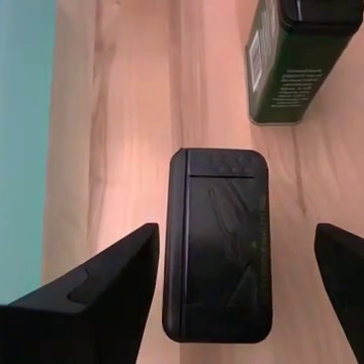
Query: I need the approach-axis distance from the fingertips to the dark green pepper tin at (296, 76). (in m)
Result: About 0.06 m.
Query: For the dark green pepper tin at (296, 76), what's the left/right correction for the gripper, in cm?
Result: 3 cm to the right.
